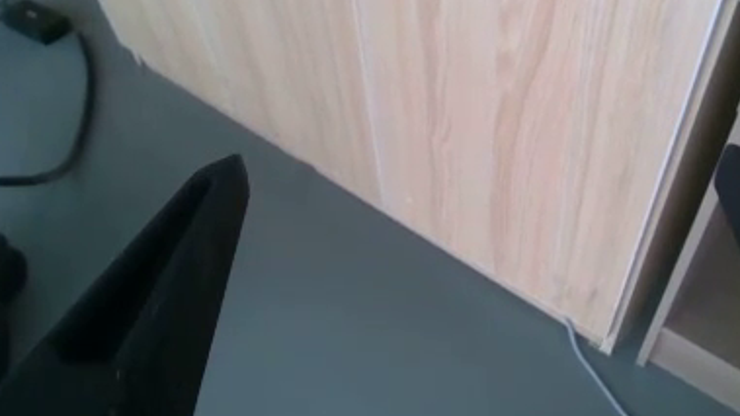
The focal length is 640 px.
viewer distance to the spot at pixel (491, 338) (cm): 100.0
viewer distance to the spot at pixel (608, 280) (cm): 82.6
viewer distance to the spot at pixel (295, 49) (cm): 96.1
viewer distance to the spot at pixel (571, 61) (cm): 63.7
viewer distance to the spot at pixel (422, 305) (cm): 104.4
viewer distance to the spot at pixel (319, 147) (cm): 111.4
